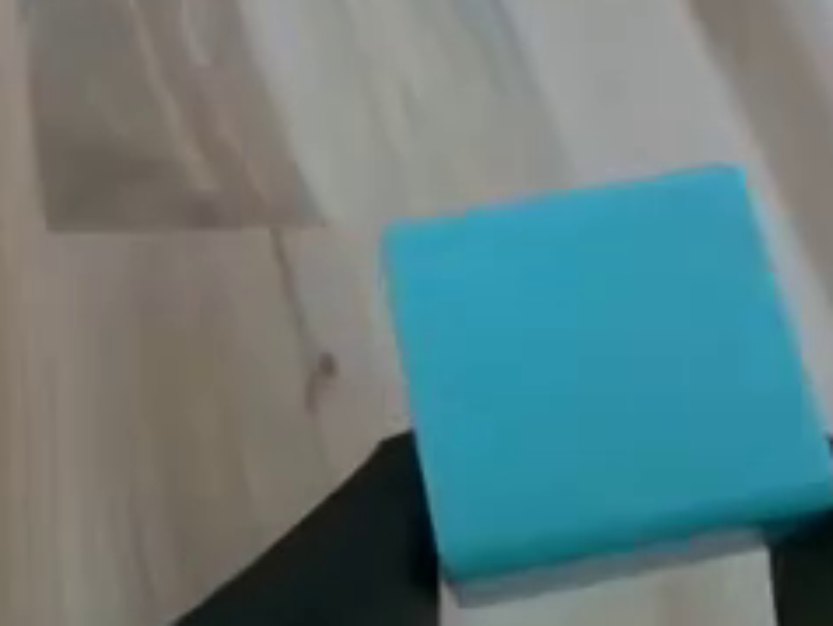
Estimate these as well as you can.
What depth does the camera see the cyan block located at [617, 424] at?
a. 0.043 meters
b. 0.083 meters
b. 0.083 meters
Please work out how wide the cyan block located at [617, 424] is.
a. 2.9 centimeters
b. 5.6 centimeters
a. 2.9 centimeters
